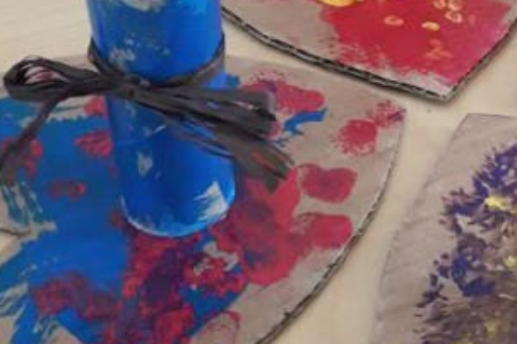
The camera depth at the cardboard tube vase at column 146, row 136 is 693mm.
Pixel column 60, row 24 has a depth from the camera of 823mm.
The camera sees the red painted cardboard base at column 132, row 281 at a depth of 693mm.
The red painted cardboard base at column 132, row 281 lies at a distance from the brown raffia bow at column 161, row 96 of about 68mm.
The brown raffia bow at column 161, row 96 is at a depth of 674mm.
Along the camera's viewing axis, pixel column 225, row 202 is 725mm out.
The range from the camera to pixel column 209, row 180 is 715mm.
